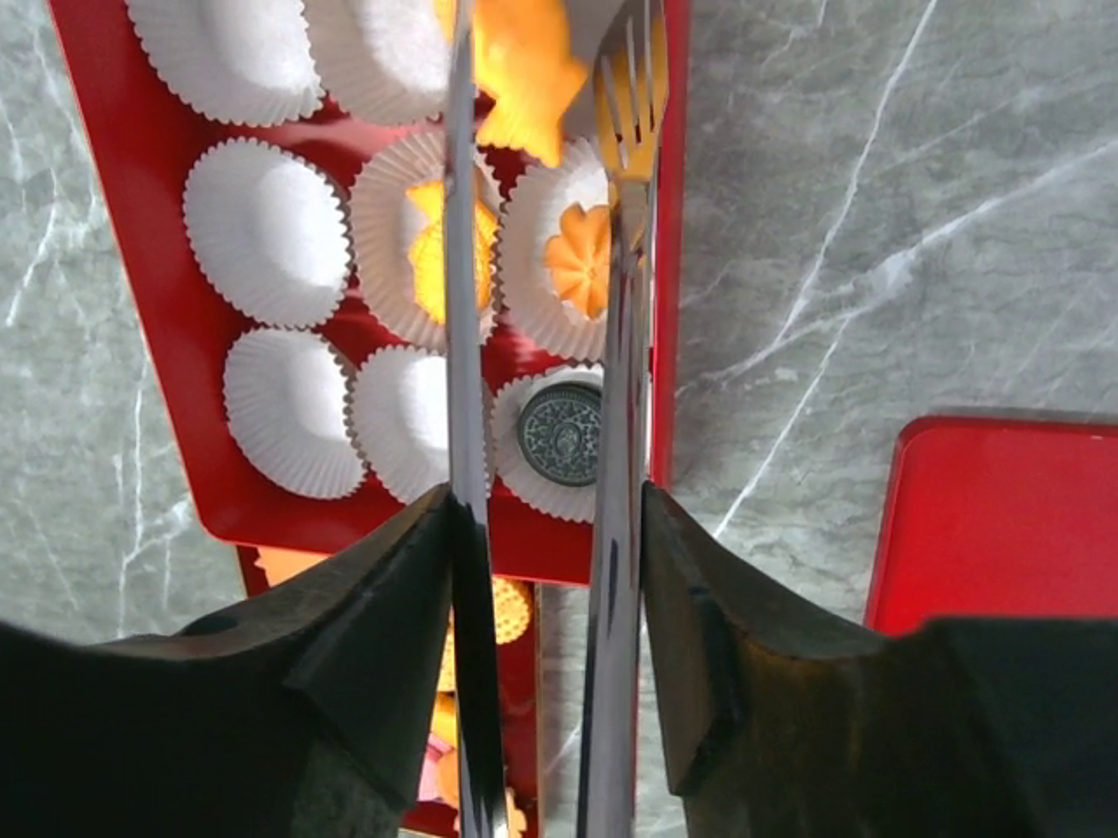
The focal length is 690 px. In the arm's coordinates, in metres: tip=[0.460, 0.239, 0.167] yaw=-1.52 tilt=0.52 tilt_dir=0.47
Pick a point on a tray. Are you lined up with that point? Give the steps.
Tray: at (145, 135)
Where the gripper would land: (547, 500)
Offset right in the image ≈ -0.181 m
Offset up in the image ≈ 0.073 m
Image right, in the arm's axes = (cos(yaw), sin(yaw)) = (cos(-1.52), sin(-1.52)) = (0.051, -0.999)
Image up, in the arm's axes = (-sin(yaw), cos(yaw)) = (0.999, 0.051)
Move = offset right · image right + offset up · image up = -0.181 · (0.051, -0.999) + 0.073 · (0.999, 0.051) = (0.064, 0.185) m
New position = tip + move = (0.460, 0.239) + (0.064, 0.185) = (0.524, 0.424) m
Distance to move = √(0.064² + 0.185²) = 0.196 m
Lined up (within 0.02 m)? 0.196 ≥ 0.02, so no
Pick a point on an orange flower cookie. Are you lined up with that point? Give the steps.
Orange flower cookie: at (577, 254)
Where the gripper would land: (547, 500)
Offset right in the image ≈ -0.024 m, ignoring height (the point only appears right of the landing spot because of the viewpoint)
Offset up in the image ≈ 0.030 m
Image right, in the arm's axes = (cos(yaw), sin(yaw)) = (cos(-1.52), sin(-1.52)) = (0.051, -0.999)
Image up, in the arm's axes = (-sin(yaw), cos(yaw)) = (0.999, 0.051)
Move = offset right · image right + offset up · image up = -0.024 · (0.051, -0.999) + 0.030 · (0.999, 0.051) = (0.029, 0.026) m
New position = tip + move = (0.460, 0.239) + (0.029, 0.026) = (0.489, 0.265) m
Distance to move = √(0.029² + 0.026²) = 0.039 m
Lined up (within 0.02 m)? 0.039 ≥ 0.02, so no
